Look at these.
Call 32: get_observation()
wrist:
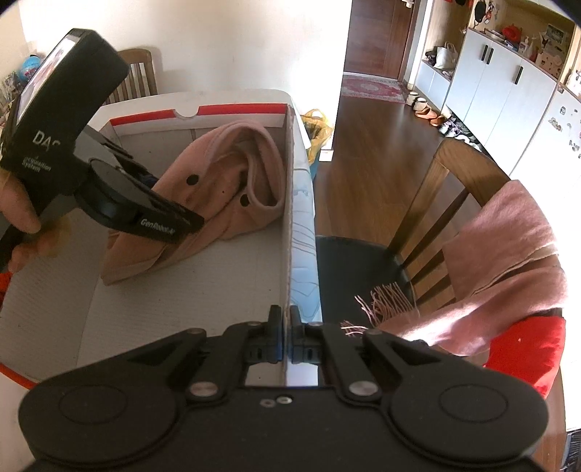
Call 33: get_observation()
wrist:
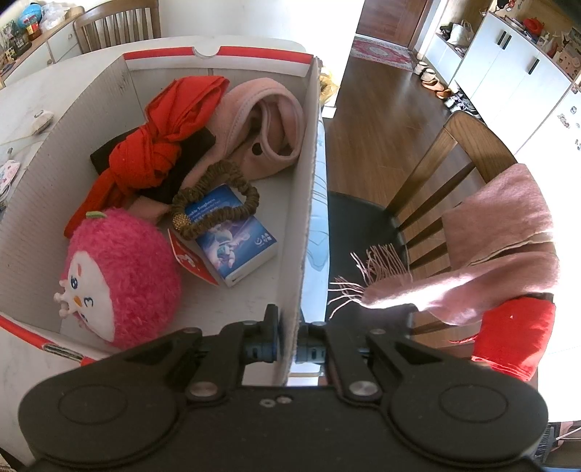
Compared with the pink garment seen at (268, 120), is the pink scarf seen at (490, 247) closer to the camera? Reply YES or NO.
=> NO
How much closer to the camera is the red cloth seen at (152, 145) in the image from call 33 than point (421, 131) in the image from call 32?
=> 1665 mm
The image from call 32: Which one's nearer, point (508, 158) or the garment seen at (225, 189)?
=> the garment seen at (225, 189)
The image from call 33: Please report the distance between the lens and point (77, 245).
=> about 144 mm
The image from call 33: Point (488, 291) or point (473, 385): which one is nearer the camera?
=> point (473, 385)
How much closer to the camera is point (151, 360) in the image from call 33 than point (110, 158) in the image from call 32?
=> 85 mm
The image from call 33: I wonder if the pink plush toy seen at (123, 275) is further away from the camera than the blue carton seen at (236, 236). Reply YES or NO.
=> NO
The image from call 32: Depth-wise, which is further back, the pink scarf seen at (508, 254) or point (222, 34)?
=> point (222, 34)
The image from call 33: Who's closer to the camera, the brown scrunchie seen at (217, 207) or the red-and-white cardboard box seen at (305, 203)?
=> the red-and-white cardboard box
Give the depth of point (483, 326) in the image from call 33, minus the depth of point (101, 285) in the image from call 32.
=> 58 mm
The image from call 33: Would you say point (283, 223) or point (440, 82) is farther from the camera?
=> point (440, 82)
